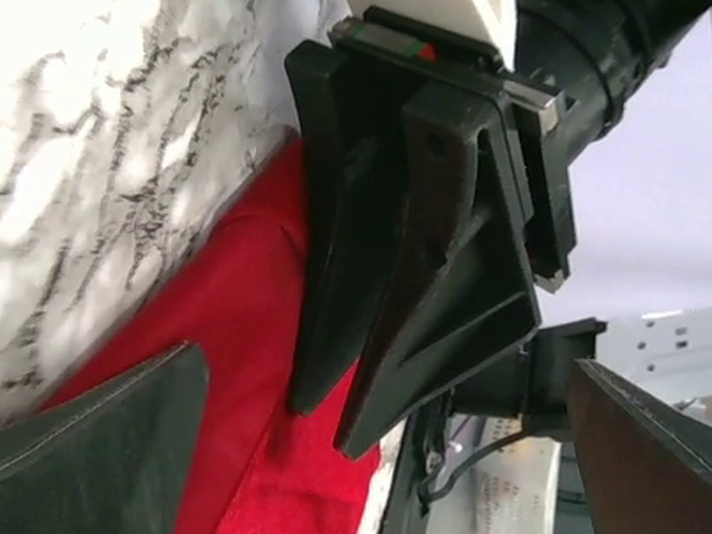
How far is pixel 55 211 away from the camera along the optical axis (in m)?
0.129

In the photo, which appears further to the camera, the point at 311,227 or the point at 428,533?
the point at 428,533

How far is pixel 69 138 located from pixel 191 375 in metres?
0.055

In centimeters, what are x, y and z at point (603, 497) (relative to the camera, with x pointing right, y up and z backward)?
(4.3, -4.0, -11.6)

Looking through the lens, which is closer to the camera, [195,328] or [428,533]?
[195,328]

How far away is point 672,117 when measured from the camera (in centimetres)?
69.0

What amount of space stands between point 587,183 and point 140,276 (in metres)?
0.697

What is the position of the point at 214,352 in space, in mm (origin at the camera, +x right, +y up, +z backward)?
(-36, -22, -179)

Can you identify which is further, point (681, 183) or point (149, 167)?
point (681, 183)

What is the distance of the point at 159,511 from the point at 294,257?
101 mm

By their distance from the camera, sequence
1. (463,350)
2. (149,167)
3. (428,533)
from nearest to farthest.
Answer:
(149,167), (463,350), (428,533)

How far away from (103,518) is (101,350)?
0.043 m

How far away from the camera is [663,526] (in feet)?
0.294

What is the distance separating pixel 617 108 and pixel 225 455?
16.2 cm

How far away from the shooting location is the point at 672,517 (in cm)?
8.6

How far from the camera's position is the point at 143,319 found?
155 millimetres

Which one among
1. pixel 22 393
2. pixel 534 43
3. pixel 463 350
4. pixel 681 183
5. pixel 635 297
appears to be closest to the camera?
pixel 22 393

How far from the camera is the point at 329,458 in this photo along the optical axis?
0.873ft

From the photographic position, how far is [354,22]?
0.204 m

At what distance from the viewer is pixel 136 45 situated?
0.149 meters

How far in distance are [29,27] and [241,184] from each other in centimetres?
8.5

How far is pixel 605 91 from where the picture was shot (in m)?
0.216

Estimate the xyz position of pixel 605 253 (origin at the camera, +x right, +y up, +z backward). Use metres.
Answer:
(0.304, 0.016, -0.826)
